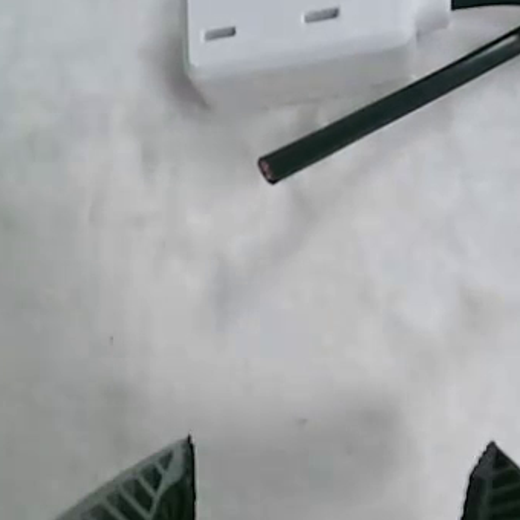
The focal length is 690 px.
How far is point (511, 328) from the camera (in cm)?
14.1
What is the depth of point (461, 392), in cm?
14.2
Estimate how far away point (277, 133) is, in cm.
15.7
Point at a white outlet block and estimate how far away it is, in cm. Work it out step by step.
Position in the image: (274, 34)
Edges: (184, 37), (415, 37)
Size in the image = 415 - 184 = 231 px
True size ≈ 4.7 cm
Distance from the camera = focal length * true size / size in the image = 690 * 4.7 / 231 = 14.0 cm
